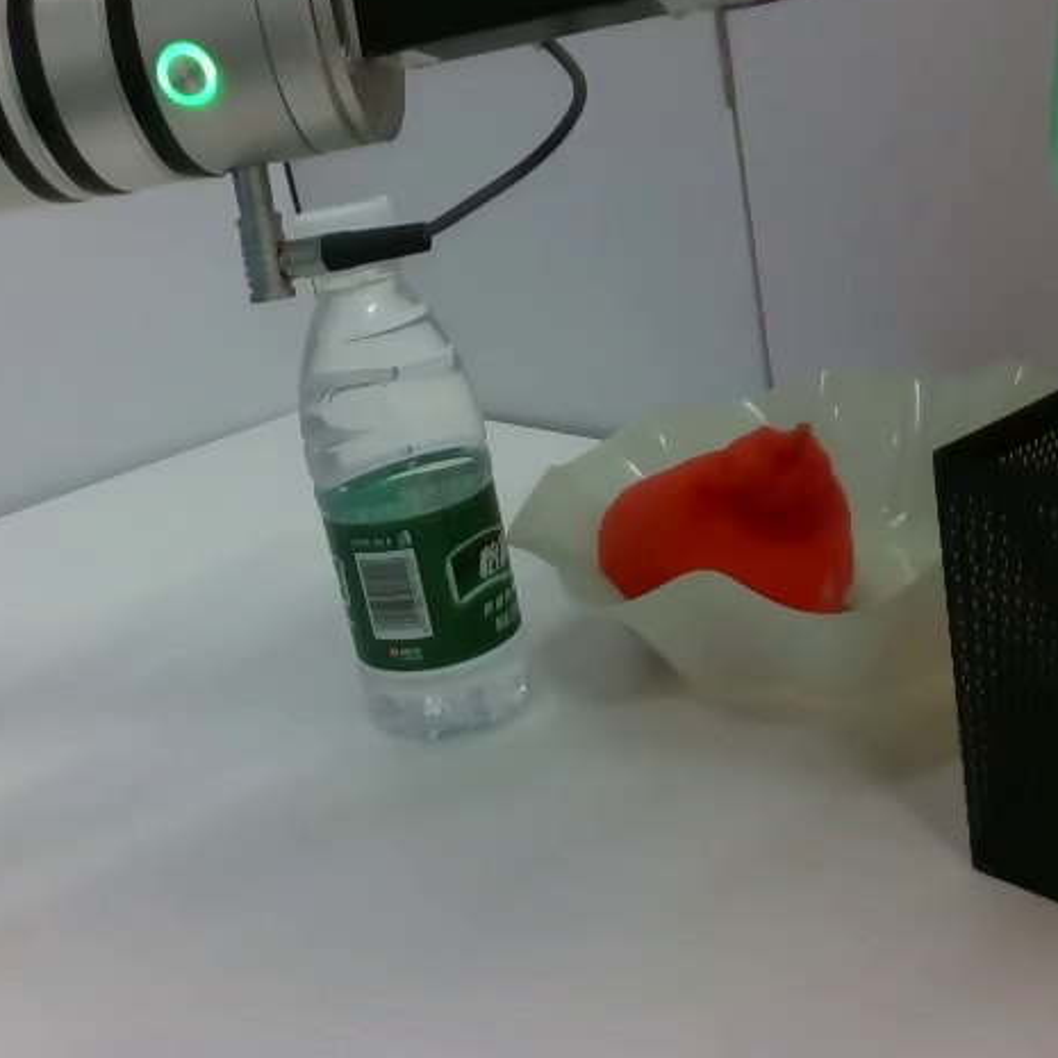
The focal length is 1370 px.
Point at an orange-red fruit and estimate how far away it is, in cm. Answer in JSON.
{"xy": [738, 519], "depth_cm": 45.6}
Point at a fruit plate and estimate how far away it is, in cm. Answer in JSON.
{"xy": [936, 419], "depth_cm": 53.6}
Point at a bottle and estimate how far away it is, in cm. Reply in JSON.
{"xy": [412, 524], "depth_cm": 43.4}
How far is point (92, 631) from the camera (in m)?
0.636
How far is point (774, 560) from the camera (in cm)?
45.2
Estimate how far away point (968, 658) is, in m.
0.323
